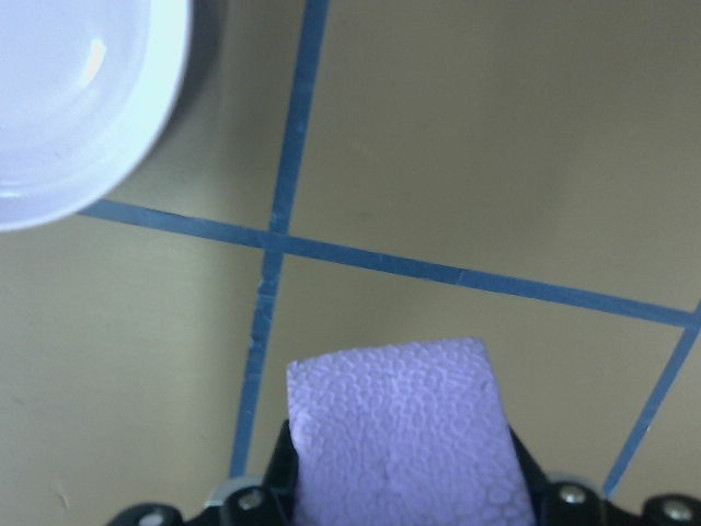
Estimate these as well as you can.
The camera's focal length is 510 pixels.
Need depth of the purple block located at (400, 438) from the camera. 4.8 in.
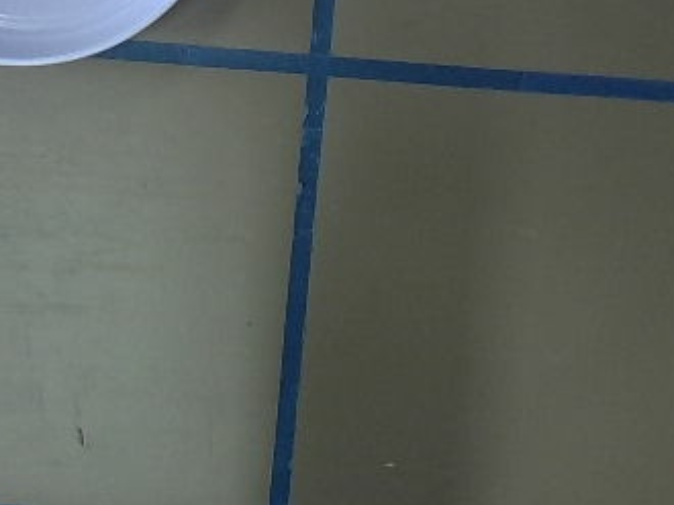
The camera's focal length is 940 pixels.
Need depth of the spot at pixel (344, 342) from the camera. 18.7 in.
